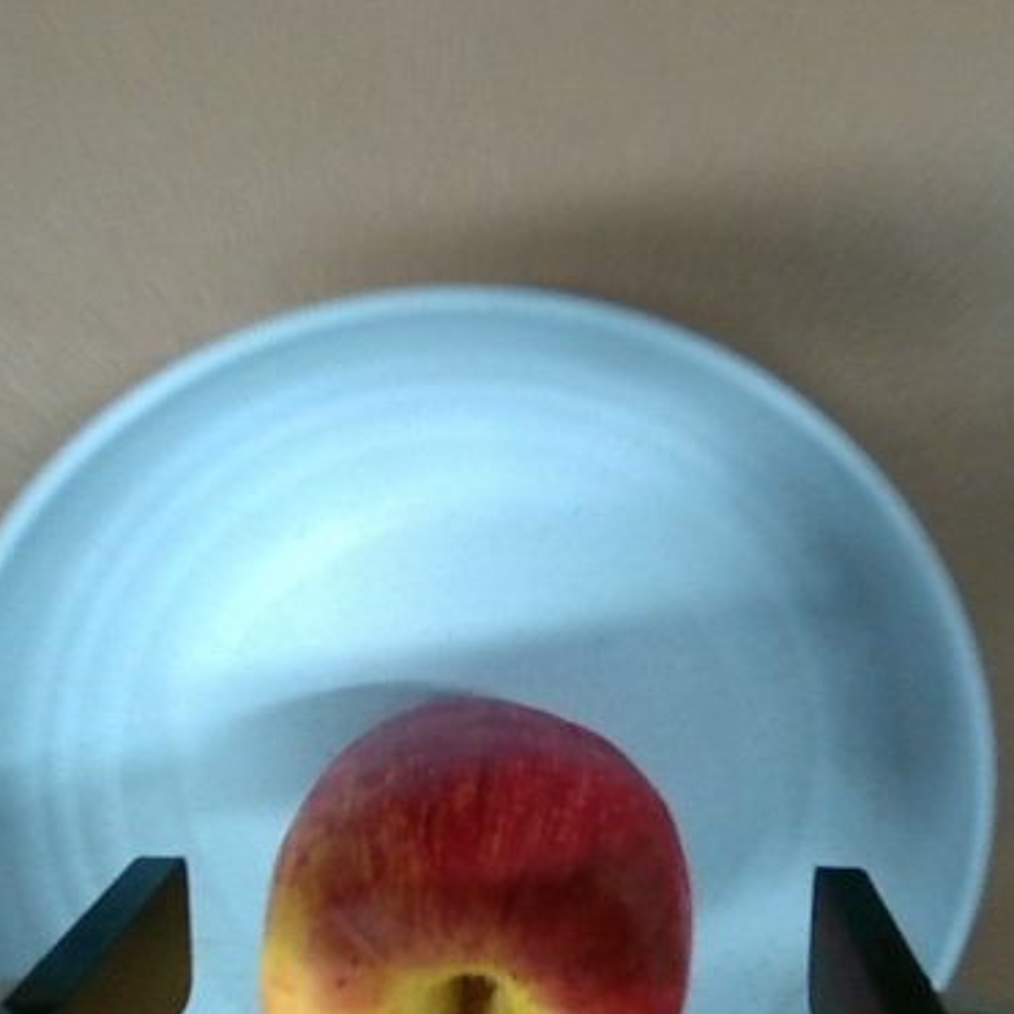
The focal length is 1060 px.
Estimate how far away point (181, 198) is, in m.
0.198
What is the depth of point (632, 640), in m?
0.213
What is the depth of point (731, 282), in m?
0.207
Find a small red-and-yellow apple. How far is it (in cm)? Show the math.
Location: (479, 963)
Opposite edges: (268, 905), (687, 962)
Apparent size = sqrt((687 - 268)^2 + (962 - 905)^2) = 423 px
Actual size: about 6.8 cm
Depth = focal length * actual size / apparent size = 1060 * 6.8 / 423 = 17.0 cm
